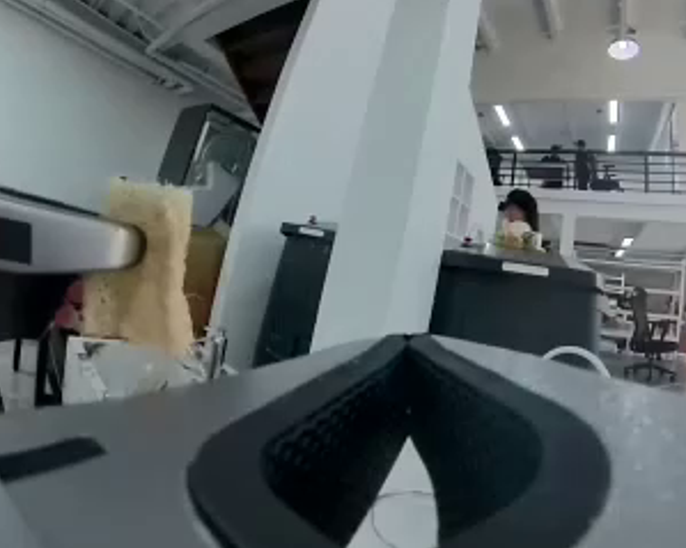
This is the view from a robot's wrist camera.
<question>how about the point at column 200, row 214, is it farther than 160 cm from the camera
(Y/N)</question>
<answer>Y</answer>
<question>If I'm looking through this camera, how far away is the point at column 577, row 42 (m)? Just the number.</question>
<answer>4.360</answer>
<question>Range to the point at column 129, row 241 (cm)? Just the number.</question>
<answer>17.1</answer>
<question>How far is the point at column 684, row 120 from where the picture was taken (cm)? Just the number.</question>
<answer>376.9</answer>
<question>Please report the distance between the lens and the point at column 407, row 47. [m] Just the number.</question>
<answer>0.851</answer>
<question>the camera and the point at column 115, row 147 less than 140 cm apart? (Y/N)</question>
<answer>N</answer>
